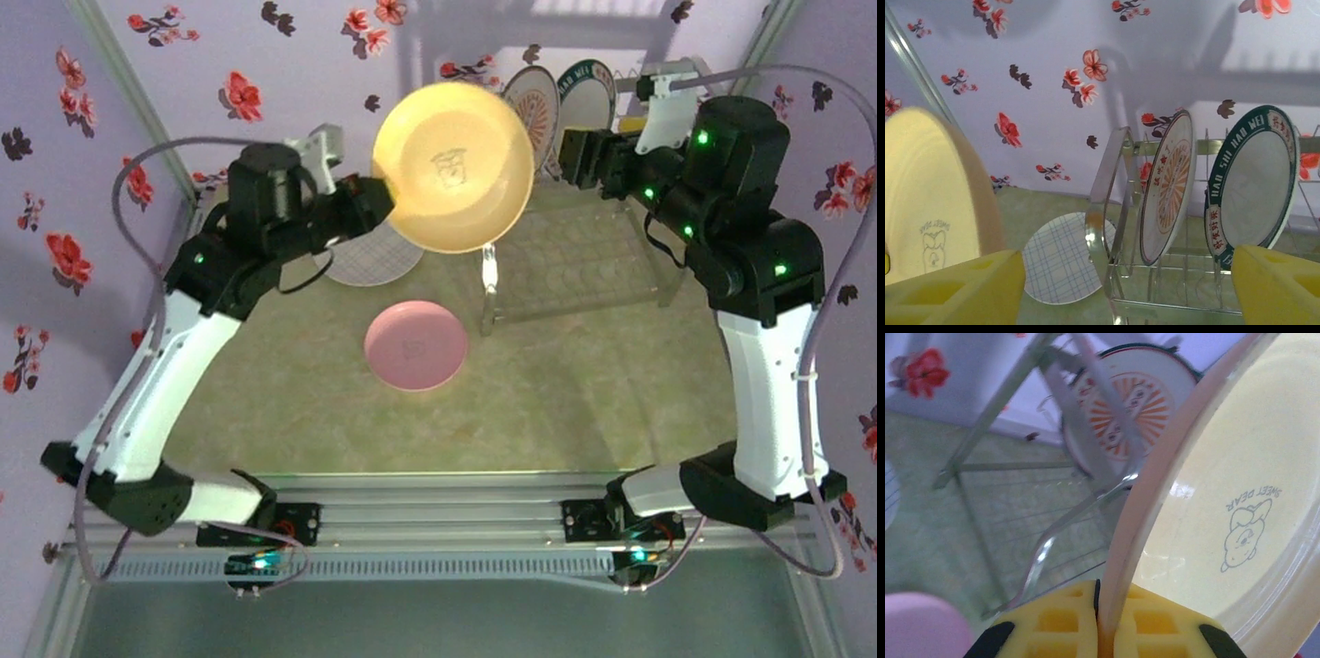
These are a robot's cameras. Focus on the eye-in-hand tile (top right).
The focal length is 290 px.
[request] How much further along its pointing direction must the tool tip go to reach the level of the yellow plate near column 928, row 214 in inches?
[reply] ~3.8 inches
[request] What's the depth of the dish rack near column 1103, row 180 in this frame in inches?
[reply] ~12.6 inches
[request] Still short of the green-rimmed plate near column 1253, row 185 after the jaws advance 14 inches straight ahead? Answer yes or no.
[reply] No
